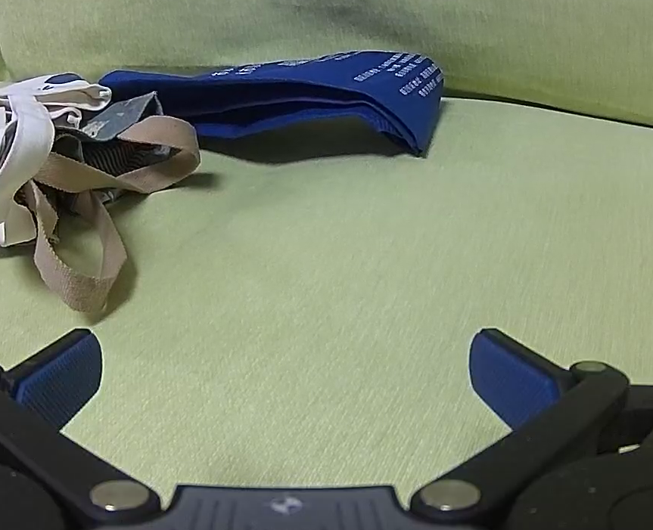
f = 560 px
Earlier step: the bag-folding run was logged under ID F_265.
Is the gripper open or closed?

The gripper is open.

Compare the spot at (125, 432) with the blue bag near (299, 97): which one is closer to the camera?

spot at (125, 432)

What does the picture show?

A gripper faces a light green upholstered seat with folded blue fabric and a bundle of white, grey and beige fabric with straps on it.

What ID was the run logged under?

F_265

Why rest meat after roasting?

Resting lets the meat hold on to more of its juices when it is cut.

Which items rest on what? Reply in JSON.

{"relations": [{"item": "folded blue fabric", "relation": "on", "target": "green seat"}, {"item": "bundle with beige strap", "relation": "on", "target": "green seat"}, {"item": "bundle with beige strap", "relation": "next to", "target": "folded blue fabric"}]}

